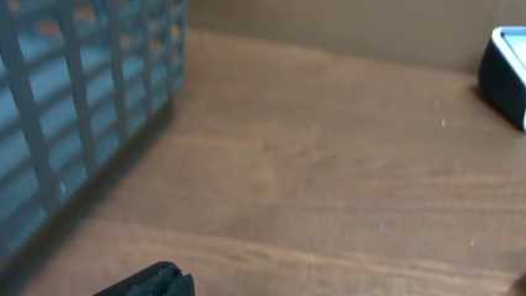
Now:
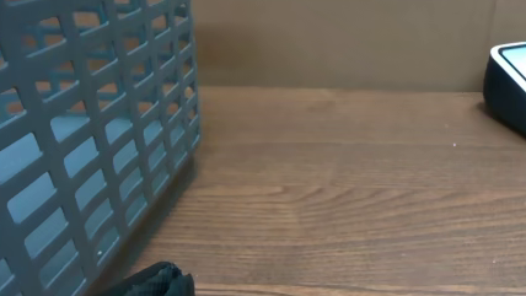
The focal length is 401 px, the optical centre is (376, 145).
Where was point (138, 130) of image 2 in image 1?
[116, 63]
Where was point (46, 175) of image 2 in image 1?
[8, 93]
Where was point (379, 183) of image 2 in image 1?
[364, 152]
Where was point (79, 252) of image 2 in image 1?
[40, 184]
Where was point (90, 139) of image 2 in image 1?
[62, 63]
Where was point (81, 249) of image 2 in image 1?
[43, 181]
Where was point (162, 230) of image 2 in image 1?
[133, 173]
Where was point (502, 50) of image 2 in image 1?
[503, 33]
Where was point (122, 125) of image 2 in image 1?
[99, 54]
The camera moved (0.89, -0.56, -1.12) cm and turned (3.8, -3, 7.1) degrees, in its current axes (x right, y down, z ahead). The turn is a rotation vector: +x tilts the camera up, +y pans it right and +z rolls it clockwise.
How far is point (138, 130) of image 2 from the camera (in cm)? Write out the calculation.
Match in image 1: (116, 63)
Lens distortion: small
With the camera's turn undone = (116, 63) rotated by (-3.8, 3, -7.1) degrees = (141, 122)
Disparity in y = 122 - 130 = -8 px, too small to triangulate
Depth ≈ 26.6 cm
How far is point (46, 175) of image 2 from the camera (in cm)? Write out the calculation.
Match in image 1: (8, 93)
Lens distortion: too large to triangulate
Depth ≈ 19.9 cm
